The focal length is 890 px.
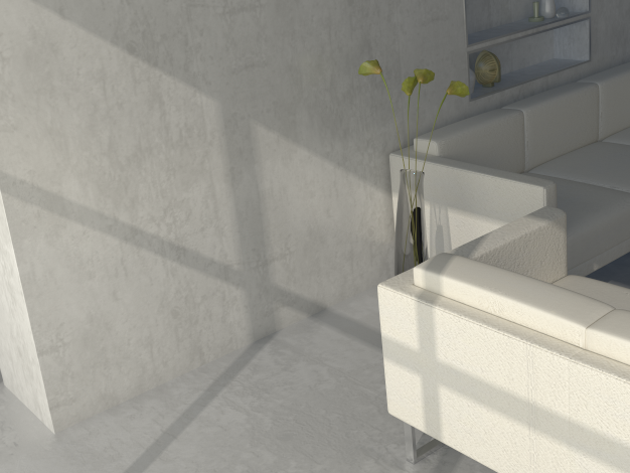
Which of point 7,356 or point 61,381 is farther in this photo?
point 7,356

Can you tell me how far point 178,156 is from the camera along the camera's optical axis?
319 cm

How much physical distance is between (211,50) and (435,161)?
1046 millimetres

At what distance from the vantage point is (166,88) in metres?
3.10

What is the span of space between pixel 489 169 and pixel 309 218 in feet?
2.44

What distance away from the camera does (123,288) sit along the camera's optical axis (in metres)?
3.17

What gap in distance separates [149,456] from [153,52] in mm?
1358

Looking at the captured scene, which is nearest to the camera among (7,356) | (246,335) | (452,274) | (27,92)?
(452,274)

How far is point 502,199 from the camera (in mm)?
3407

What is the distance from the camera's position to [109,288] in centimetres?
314

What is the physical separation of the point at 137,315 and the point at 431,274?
4.00ft

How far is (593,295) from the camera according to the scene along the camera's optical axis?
2.88 m

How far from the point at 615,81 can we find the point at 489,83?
635mm

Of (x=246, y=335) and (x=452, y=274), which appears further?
(x=246, y=335)

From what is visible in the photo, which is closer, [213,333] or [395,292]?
[395,292]

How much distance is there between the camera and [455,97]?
4058 millimetres

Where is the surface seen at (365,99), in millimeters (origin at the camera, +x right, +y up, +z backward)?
(211, 574, -3712)

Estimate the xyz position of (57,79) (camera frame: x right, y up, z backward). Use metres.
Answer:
(-0.83, 0.51, -2.83)

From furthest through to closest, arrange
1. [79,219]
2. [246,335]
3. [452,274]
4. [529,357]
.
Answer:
1. [246,335]
2. [79,219]
3. [452,274]
4. [529,357]

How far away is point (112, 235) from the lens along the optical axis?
3096 millimetres

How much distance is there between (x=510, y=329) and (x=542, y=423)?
24 centimetres

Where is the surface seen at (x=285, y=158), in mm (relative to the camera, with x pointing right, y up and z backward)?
(-118, 308, -3510)

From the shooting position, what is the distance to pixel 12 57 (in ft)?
8.93
